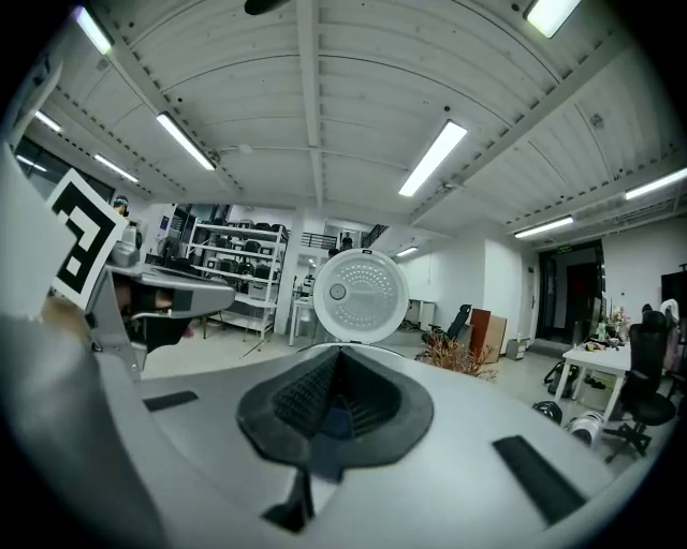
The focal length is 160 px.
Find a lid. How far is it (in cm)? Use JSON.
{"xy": [360, 297], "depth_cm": 44.6}
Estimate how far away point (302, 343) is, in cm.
259.7
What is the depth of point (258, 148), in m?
1.84
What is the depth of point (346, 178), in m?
2.46
